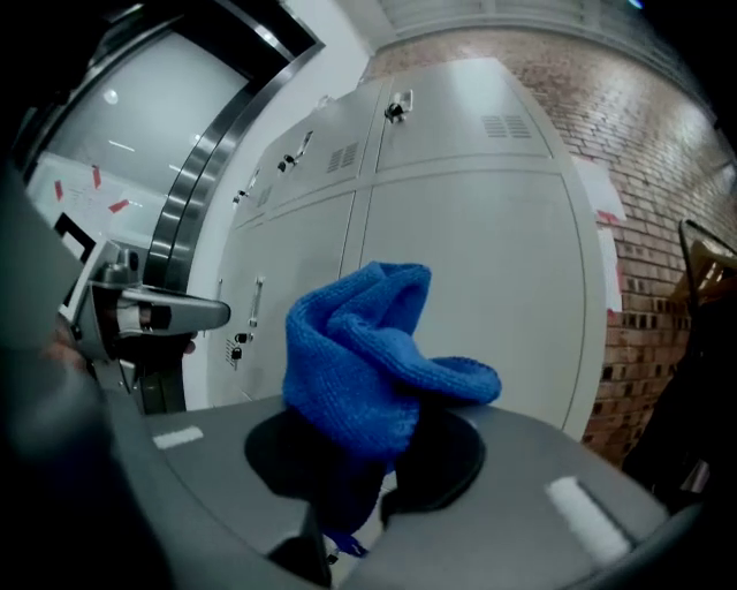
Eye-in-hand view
In this image, the depth of the doors at x=461, y=243 is roughly 173 mm.
Looking through the camera, the blue cloth at x=369, y=358 is about 61 mm away.
Measured from the camera, the closer of the spot at x=336, y=241 and the spot at x=510, y=409 is the spot at x=510, y=409.
